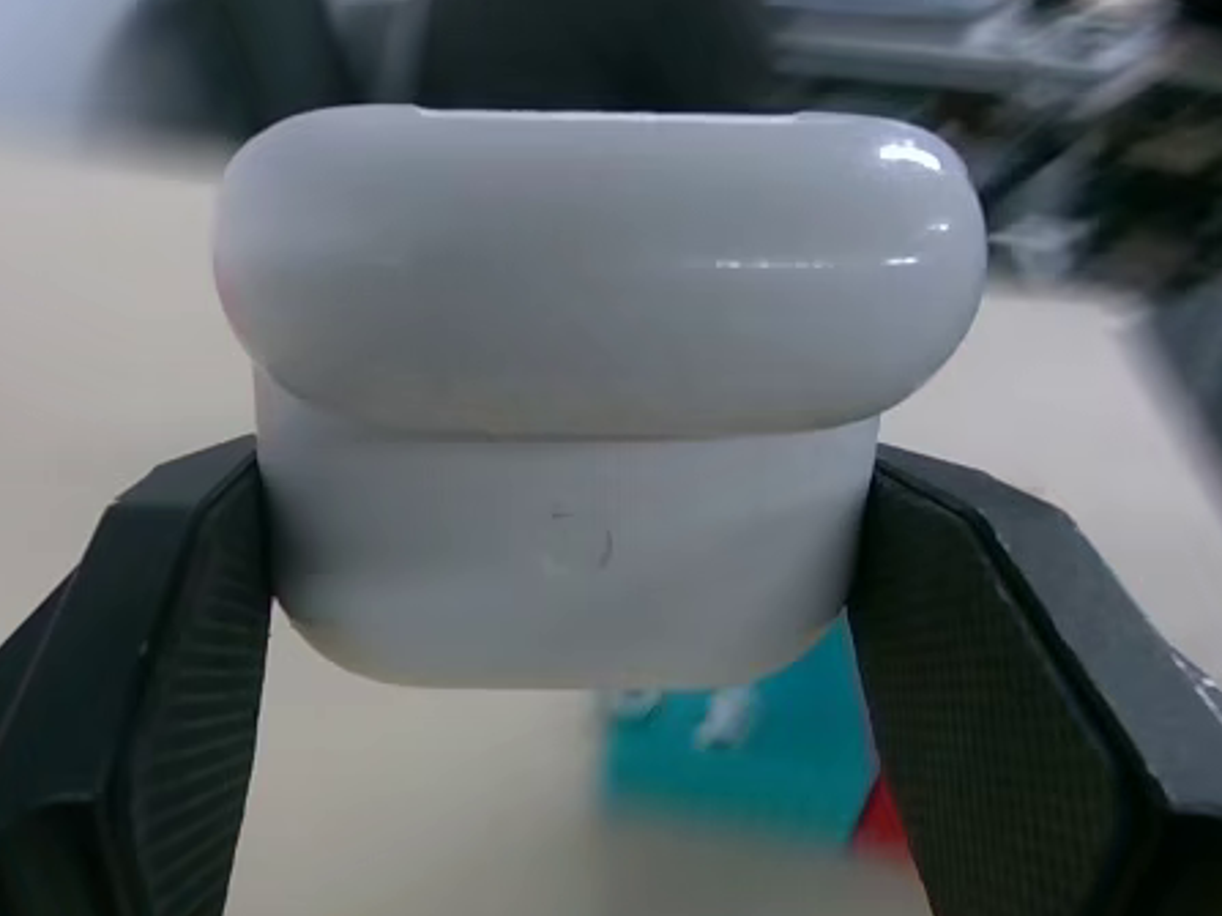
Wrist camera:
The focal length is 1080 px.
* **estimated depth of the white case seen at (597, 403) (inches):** 3.1
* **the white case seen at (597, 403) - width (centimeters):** 5.0
